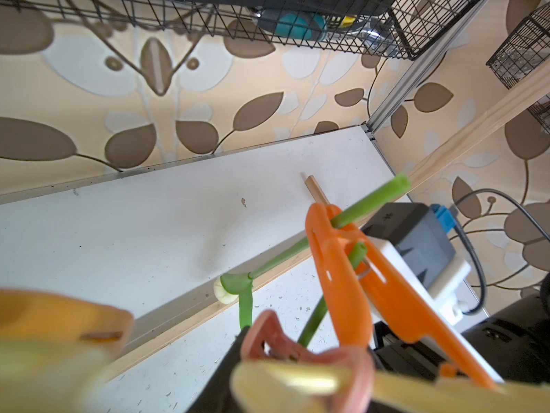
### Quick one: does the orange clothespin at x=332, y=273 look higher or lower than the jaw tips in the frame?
In the frame, the orange clothespin at x=332, y=273 appears higher than the jaw tips.

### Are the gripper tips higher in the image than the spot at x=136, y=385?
Yes.

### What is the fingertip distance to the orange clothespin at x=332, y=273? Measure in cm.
The gap from the gripper tips to the orange clothespin at x=332, y=273 is around 3.1 centimetres.

